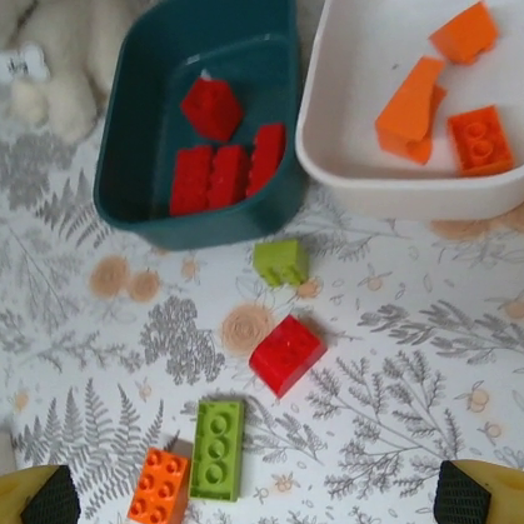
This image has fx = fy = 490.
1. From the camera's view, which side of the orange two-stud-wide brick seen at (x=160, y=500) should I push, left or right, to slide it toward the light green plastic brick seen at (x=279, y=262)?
left
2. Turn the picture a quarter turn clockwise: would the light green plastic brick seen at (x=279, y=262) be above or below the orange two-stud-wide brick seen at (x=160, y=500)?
below
